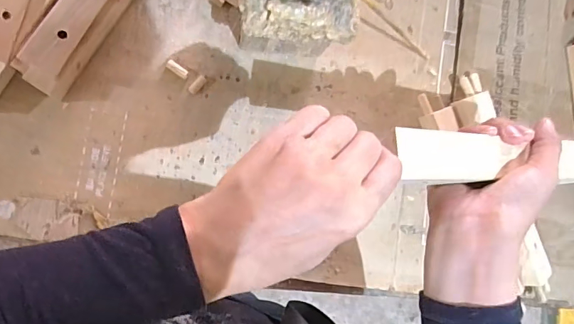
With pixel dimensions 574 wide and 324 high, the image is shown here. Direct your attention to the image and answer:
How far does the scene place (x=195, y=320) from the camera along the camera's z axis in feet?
1.230

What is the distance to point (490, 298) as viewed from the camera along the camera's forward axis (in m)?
0.293

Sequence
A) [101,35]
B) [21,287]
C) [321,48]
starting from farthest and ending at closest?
[321,48], [101,35], [21,287]

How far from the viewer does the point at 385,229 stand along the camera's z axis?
55.0cm

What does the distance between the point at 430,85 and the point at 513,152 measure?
0.267 meters

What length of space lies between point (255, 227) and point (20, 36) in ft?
1.229

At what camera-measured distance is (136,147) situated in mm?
493

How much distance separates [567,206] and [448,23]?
0.962ft

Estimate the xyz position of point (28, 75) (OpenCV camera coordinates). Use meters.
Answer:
(-0.275, -0.092, 0.441)

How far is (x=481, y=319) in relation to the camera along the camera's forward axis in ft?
0.958

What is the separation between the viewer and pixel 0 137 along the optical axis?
460mm

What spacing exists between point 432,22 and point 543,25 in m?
0.162

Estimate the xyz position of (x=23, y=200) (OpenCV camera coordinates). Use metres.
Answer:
(-0.296, 0.043, 0.464)

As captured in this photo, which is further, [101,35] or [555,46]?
[555,46]

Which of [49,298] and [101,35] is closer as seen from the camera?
[49,298]

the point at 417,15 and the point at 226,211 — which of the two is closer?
the point at 226,211

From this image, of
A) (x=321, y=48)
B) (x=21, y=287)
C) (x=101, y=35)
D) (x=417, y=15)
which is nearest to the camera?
(x=21, y=287)

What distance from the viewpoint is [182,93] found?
1.675ft

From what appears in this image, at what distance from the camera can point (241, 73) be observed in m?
0.530

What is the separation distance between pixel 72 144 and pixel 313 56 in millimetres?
307

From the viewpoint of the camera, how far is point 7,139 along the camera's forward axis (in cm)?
46.2

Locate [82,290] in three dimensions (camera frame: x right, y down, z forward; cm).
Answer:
(-10.2, 6.4, 20.9)

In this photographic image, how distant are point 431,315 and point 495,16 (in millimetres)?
456
